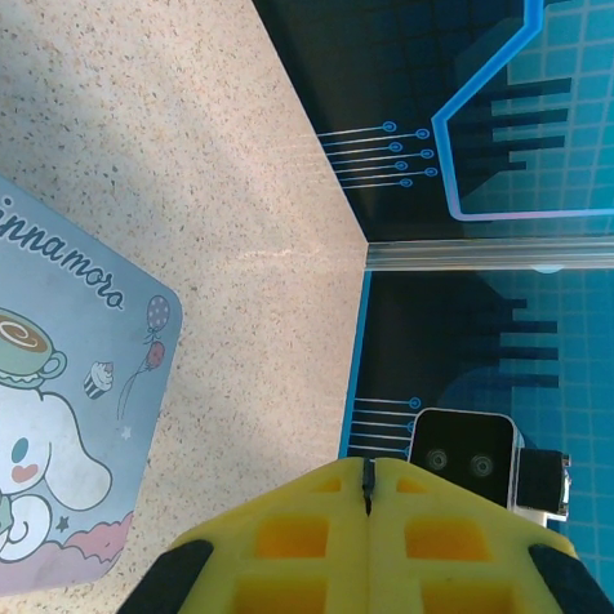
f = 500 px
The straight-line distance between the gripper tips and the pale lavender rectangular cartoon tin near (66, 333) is 5.8 in.
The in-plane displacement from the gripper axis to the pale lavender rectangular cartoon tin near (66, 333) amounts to 4.5 in left and 0.9 in down.
